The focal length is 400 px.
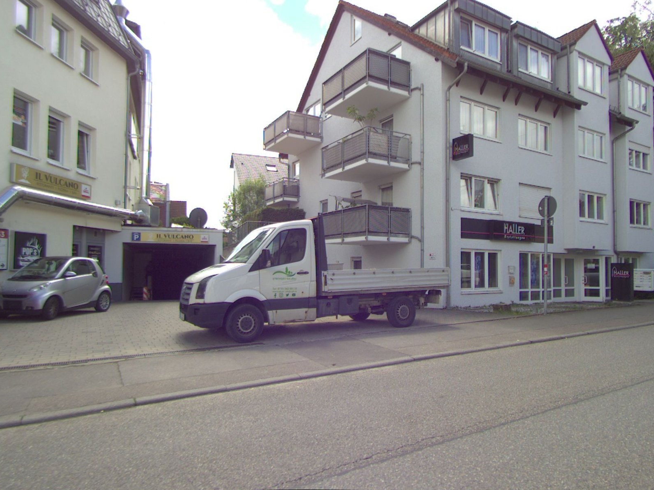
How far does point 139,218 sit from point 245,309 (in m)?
10.9

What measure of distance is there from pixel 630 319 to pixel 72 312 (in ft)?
45.6

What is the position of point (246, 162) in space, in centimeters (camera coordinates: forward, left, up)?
(4505, 909, 889)

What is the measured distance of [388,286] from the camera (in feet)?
29.3

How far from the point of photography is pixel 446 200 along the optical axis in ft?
45.8

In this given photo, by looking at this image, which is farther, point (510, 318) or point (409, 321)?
point (510, 318)

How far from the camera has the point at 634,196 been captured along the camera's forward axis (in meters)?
20.1

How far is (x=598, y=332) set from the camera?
28.3 feet

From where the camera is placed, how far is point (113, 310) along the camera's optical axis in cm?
1054

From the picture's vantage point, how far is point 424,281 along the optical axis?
9.43 metres

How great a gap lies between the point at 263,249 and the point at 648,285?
1802 centimetres

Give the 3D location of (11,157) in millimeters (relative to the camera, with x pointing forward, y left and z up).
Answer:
(10805, 8722, 2337)

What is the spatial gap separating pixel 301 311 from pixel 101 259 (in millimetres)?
11101

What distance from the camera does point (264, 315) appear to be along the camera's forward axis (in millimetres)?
7793

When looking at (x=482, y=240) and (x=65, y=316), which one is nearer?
(x=65, y=316)

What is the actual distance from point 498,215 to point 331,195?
773 centimetres

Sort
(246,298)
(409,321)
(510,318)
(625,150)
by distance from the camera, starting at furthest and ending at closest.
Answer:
(625,150), (510,318), (409,321), (246,298)

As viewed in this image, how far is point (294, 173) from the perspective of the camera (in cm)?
2350

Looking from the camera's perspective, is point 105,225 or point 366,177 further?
point 366,177

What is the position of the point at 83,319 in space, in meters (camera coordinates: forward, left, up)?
(8.97, 5.56, -1.63)

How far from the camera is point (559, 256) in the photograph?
18909 mm

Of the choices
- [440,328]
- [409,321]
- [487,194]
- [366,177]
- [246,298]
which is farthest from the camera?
[366,177]

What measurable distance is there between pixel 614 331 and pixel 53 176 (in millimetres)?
15304
